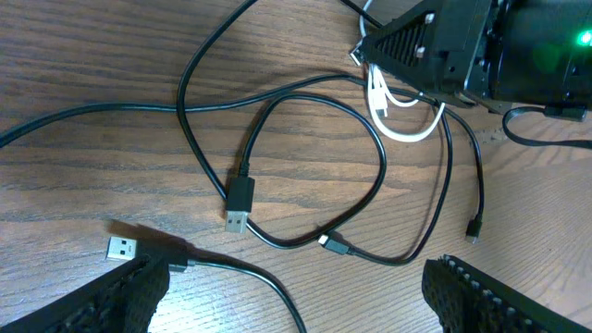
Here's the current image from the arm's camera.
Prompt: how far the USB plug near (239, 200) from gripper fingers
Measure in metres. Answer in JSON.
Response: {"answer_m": 0.096}

